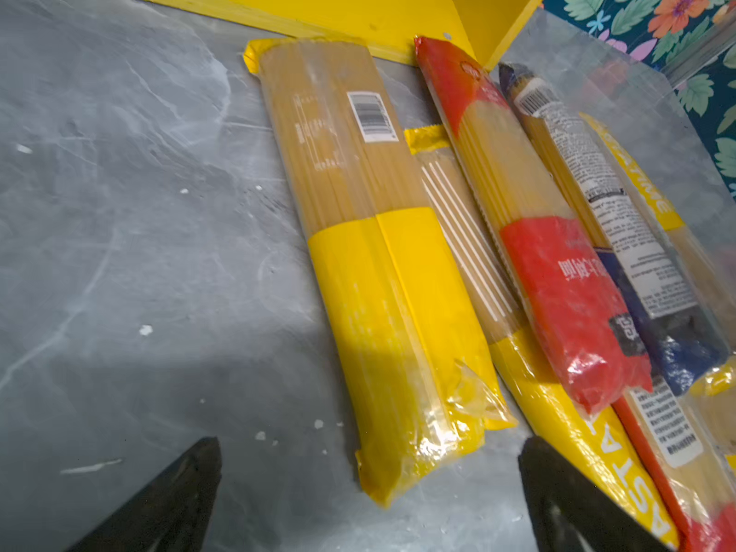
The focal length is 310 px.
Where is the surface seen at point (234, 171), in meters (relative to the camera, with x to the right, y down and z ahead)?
(-0.082, -0.059, 0.191)

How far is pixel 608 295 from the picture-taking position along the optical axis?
168 millimetres

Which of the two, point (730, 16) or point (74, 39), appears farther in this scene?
point (730, 16)

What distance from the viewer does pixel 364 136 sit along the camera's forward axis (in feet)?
0.632

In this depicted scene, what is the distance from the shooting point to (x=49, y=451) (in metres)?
0.120

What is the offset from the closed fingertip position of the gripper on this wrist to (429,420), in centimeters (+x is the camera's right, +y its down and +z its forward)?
(2.8, 1.2, 5.0)

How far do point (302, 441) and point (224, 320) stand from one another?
0.069m

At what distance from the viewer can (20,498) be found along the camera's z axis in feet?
0.369

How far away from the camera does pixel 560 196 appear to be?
0.711ft

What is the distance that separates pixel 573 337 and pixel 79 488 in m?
0.224

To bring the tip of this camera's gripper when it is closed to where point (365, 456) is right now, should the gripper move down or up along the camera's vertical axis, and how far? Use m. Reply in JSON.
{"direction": "down", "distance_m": 0.029}

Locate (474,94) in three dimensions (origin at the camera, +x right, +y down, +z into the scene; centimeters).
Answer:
(8.3, -13.2, 23.9)

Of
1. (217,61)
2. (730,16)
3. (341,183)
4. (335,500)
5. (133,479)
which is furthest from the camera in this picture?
(730,16)

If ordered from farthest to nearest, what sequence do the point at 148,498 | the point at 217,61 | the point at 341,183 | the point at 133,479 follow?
1. the point at 217,61
2. the point at 341,183
3. the point at 133,479
4. the point at 148,498

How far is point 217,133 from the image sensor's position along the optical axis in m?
0.196

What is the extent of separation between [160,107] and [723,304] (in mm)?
425

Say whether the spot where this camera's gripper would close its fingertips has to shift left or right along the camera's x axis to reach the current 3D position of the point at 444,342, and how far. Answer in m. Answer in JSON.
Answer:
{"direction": "right", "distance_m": 0.038}

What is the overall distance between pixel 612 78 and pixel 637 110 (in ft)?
0.200

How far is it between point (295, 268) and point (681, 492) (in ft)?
0.842

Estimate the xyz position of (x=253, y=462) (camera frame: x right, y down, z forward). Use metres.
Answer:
(-0.052, 0.080, 0.141)

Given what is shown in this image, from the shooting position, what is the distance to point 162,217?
0.544ft

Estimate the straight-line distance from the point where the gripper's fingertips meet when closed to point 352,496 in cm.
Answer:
7.5

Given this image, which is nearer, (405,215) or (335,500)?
(335,500)

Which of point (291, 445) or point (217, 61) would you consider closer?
point (291, 445)

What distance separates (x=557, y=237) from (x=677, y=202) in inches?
14.67

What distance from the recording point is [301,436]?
0.151 meters

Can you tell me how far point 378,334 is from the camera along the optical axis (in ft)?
0.503
